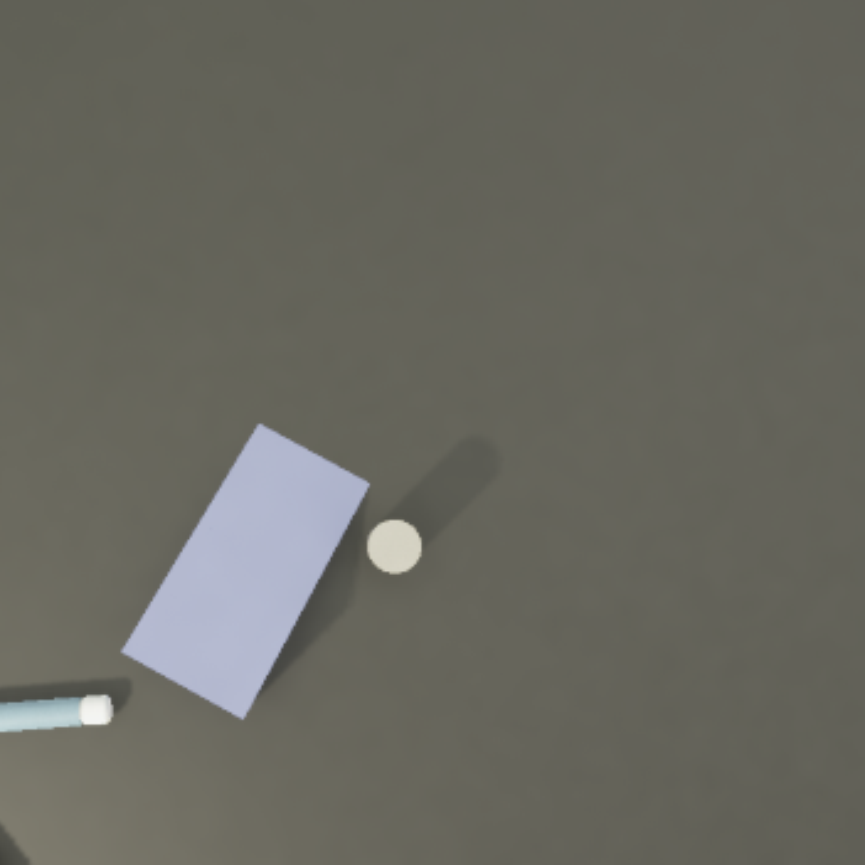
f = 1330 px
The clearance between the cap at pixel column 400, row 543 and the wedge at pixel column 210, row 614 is 0.7 centimetres.
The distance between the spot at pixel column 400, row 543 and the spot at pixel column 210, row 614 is 6.1 centimetres.
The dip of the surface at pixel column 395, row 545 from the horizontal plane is 0°.
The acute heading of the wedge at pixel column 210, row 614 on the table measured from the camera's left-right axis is 62°.
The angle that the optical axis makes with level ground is 84°.
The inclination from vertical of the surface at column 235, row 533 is 66°.
